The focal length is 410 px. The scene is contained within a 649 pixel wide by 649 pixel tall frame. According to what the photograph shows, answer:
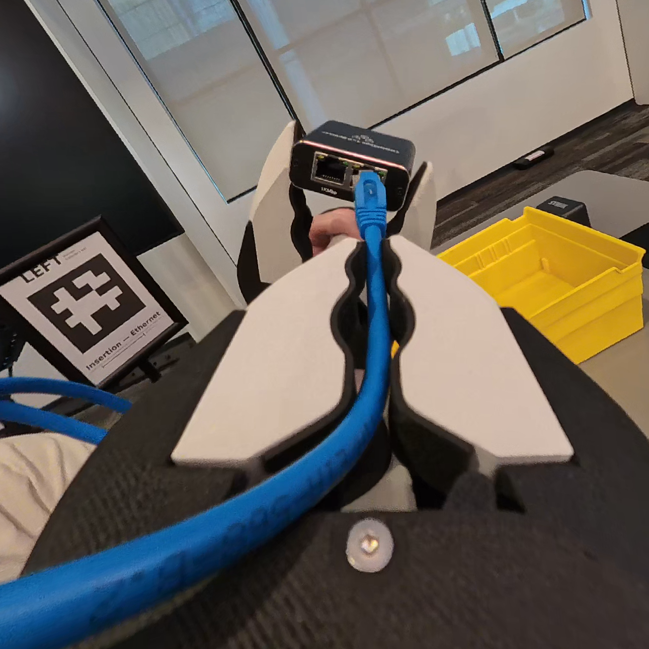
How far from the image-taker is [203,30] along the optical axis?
7.855ft

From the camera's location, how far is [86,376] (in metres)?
0.94

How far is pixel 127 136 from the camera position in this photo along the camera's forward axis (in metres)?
2.42

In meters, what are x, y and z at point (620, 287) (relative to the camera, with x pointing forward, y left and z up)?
(0.371, -0.300, 0.040)

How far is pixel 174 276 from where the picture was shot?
2.84 metres

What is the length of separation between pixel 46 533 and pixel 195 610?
0.088 ft

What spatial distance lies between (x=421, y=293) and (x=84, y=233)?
3.180 feet

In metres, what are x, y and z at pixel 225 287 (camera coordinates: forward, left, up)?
(2.707, 0.612, 0.283)

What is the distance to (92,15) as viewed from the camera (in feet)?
7.49

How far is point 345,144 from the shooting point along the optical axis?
0.539ft

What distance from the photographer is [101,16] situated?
7.512 ft

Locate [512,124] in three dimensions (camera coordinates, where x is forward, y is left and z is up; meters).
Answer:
(2.691, -1.424, 1.531)

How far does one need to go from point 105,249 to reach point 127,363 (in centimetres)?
25.4

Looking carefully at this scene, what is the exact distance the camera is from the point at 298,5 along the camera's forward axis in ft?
7.71

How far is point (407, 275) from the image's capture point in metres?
0.10

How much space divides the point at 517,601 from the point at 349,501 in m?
0.44
